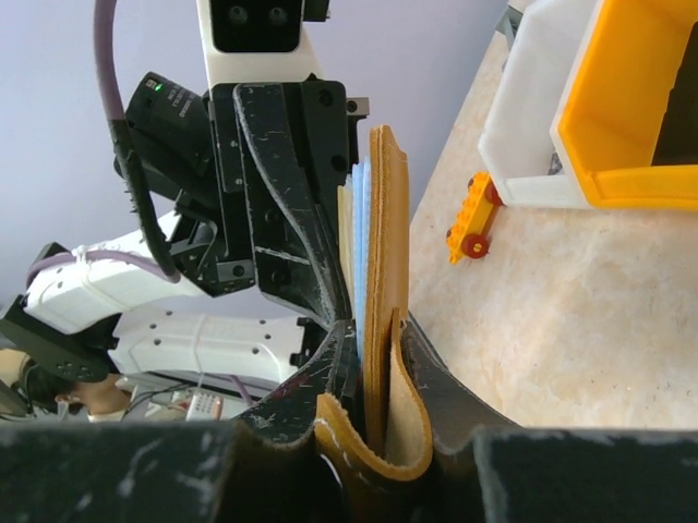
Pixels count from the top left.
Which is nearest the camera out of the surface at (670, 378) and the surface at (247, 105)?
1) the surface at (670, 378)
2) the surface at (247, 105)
2)
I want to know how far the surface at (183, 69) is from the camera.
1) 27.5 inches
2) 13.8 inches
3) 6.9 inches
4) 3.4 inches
1)
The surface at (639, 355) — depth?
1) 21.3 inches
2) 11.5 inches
2)
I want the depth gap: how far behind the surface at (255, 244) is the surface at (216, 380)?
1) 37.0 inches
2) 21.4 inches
2)
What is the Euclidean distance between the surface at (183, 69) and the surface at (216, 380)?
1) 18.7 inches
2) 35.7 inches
1)
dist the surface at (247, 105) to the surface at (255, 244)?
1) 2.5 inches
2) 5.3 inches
1)
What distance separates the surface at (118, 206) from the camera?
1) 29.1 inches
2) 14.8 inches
1)
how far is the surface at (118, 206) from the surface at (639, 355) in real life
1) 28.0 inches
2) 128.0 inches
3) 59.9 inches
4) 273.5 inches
1)
